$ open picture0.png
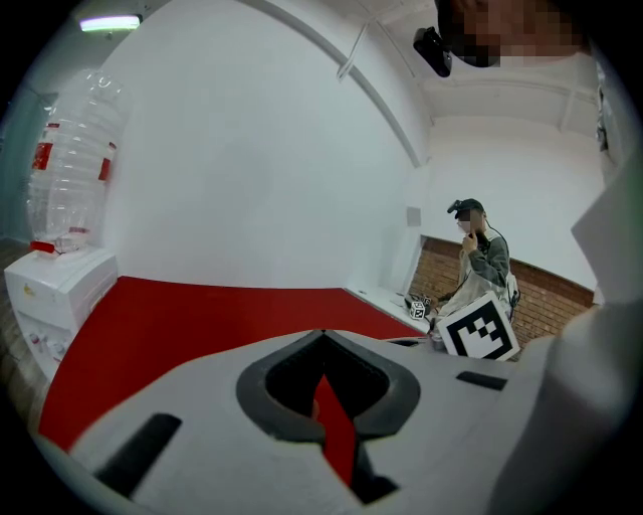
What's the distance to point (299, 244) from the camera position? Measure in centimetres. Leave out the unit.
74.4
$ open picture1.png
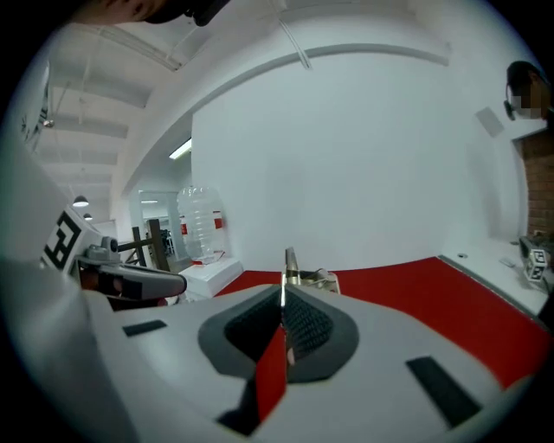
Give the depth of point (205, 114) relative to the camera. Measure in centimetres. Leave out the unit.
81.4
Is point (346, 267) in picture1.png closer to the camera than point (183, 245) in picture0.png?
no
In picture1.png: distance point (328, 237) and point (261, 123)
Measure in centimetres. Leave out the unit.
75.9
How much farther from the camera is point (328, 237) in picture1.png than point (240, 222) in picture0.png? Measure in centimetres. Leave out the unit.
9.7
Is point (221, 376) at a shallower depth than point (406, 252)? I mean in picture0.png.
yes
